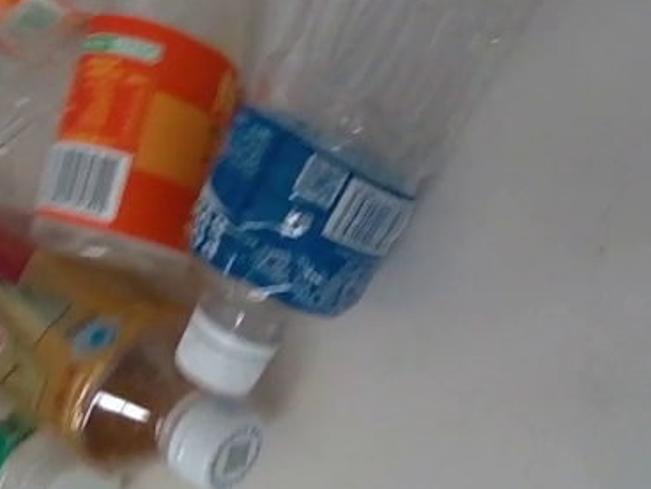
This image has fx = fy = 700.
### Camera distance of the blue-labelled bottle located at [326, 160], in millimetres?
The depth is 199mm.

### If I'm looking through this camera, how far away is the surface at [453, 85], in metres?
Looks like 0.240m.

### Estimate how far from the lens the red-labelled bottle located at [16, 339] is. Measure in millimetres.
256mm, roughly.

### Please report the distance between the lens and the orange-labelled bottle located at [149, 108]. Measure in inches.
Close to 9.8in.

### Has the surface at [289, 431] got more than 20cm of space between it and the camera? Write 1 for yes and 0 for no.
1

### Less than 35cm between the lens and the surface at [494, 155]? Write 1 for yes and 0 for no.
1

